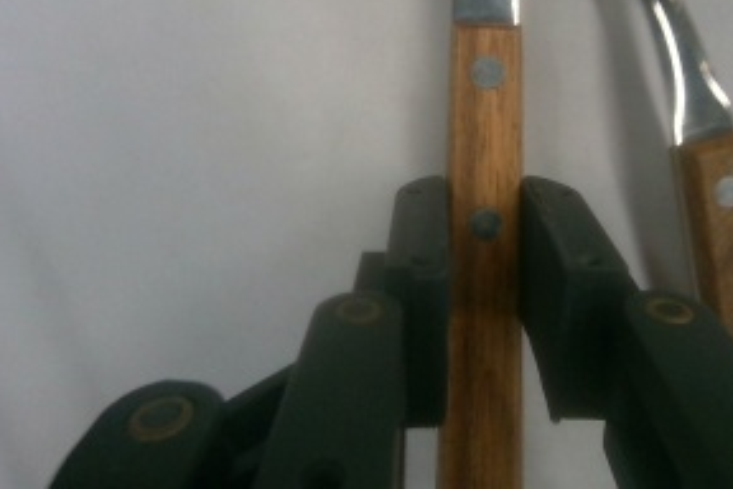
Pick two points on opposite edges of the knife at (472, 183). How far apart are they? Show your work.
Actual size ≈ 1.1 cm
Edges: (448, 183), (517, 183)
Size in the image = 517 − 448 = 69 px
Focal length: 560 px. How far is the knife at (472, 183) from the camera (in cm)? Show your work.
Distance from the camera = focal length × actual size / size in the image = 560 × 1.1 / 69 = 8.9 cm
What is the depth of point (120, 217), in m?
0.12
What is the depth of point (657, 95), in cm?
12.6
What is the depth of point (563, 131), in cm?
12.4
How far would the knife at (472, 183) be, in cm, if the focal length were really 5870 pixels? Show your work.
Distance from the camera = focal length × actual size / size in the image = 5870 × 1.1 / 69 = 93.6 cm
